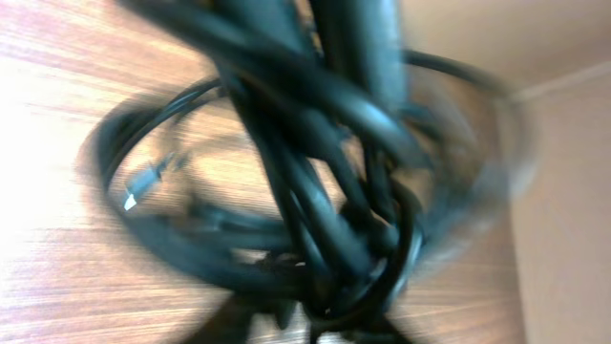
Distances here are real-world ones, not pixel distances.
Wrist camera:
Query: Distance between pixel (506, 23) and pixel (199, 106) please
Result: 0.56 metres
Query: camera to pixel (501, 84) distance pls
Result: 0.76 metres
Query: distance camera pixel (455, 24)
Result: 0.56 metres
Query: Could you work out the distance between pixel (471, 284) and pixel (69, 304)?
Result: 0.65 metres
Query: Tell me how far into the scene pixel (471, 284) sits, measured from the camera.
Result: 0.61 metres
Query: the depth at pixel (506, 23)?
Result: 0.56 metres
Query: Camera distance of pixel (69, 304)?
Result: 0.27 metres
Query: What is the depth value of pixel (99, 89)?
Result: 0.32 metres
